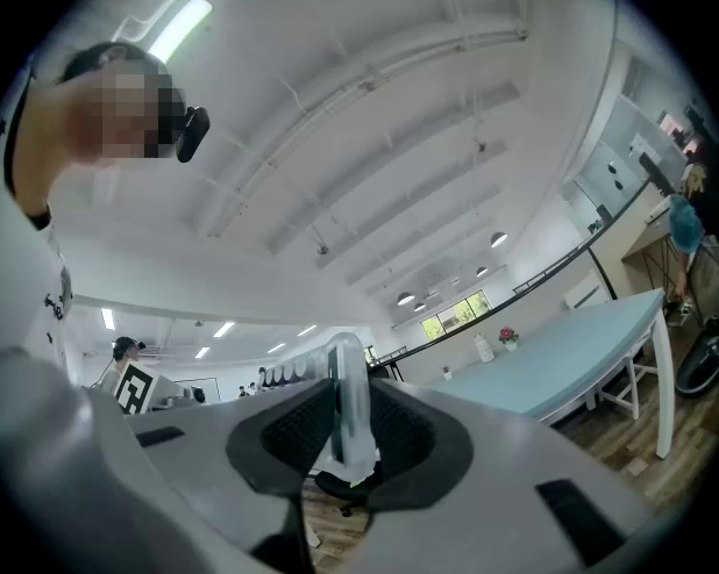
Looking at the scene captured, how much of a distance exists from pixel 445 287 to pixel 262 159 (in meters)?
6.315

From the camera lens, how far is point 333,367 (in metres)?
0.109

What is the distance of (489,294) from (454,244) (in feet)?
7.120

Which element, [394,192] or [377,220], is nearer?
[394,192]

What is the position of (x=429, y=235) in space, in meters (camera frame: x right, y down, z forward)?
(1.969, -1.450, 4.652)

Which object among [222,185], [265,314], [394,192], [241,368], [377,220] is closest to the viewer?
[222,185]

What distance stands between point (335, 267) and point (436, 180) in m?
3.226

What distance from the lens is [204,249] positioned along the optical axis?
6.425 ft

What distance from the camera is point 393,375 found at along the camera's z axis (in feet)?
4.024

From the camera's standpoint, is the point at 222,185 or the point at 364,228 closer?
the point at 222,185

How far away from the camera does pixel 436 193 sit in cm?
362.5

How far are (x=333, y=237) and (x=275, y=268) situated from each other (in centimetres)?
139.6

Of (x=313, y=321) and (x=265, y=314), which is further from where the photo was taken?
(x=313, y=321)

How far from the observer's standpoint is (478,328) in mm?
1047

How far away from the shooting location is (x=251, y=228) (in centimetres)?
253.5

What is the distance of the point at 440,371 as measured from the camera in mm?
1092

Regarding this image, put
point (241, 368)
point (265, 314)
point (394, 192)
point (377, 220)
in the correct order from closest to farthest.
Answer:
point (265, 314)
point (394, 192)
point (377, 220)
point (241, 368)

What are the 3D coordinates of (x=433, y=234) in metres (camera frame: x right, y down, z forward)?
(2.090, -1.499, 4.682)

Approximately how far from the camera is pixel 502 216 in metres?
4.432

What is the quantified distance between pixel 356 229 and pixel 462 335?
10.834 ft

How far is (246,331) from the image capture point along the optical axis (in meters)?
4.104

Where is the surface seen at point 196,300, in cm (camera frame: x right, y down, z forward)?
(-197.6, 15.1, 165.0)

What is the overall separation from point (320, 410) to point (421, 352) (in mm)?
1265
